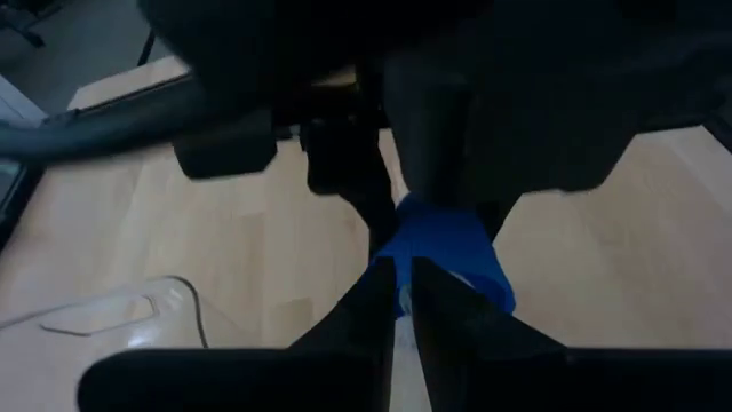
### Q: lateral offset of the blue roll seen at (x=452, y=254) from the end effector's fingertips. Measure in meters. Use a full sentence.
In the left-right direction, the blue roll seen at (x=452, y=254) is displaced from the claw by 0.020 m to the right.

### how much further forward from the fingertips to the blue roll seen at (x=452, y=254)
Measure in meters. Use a full sentence.
The gripper's remaining advance to be level with the blue roll seen at (x=452, y=254) is 0.024 m.

